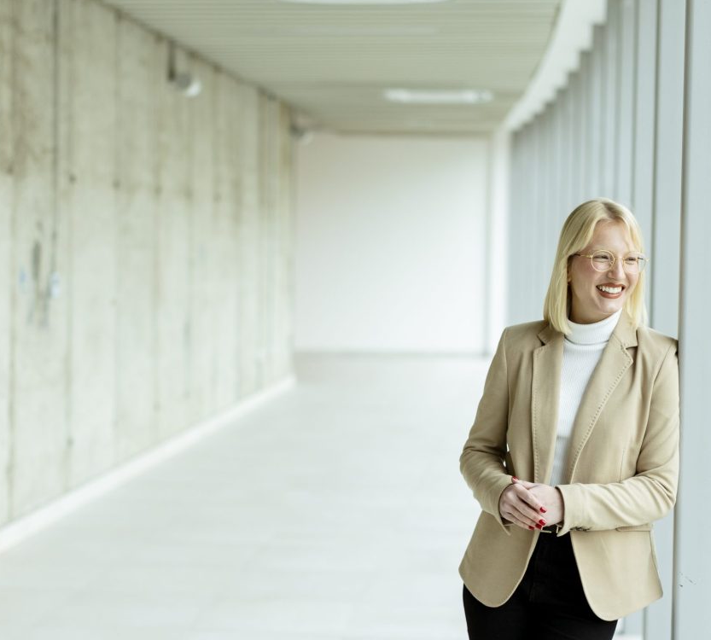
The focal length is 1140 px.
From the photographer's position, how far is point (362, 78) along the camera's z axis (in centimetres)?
1202

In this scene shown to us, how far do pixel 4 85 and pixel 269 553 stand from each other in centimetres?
308

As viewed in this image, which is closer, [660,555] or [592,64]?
[660,555]

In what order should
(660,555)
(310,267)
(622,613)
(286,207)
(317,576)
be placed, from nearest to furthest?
(622,613) → (660,555) → (317,576) → (286,207) → (310,267)

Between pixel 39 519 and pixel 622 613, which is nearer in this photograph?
pixel 622 613

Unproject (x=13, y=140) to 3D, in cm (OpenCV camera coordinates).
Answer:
(-200, -105, 671)

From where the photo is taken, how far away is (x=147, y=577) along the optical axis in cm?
599

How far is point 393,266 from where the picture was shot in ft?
66.4

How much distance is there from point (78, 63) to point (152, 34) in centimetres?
179

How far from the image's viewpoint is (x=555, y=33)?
30.2 feet

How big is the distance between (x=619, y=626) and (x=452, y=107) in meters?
10.7

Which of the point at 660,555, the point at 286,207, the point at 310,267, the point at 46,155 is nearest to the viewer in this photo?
the point at 660,555

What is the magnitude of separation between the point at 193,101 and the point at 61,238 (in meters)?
3.52

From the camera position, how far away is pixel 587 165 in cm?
895

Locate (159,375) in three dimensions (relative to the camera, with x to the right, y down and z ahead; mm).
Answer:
(-1660, 466, 9648)

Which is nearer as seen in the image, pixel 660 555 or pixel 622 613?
pixel 622 613

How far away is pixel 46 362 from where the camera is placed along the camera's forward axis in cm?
723

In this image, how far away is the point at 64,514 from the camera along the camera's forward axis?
741 cm

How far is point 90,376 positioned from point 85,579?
2351mm

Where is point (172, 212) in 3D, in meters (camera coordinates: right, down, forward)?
(-1.60, -0.95, 10.04)

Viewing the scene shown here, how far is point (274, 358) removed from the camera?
14104 millimetres

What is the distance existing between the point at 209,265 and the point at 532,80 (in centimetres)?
392

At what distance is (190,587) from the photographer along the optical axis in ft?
19.2
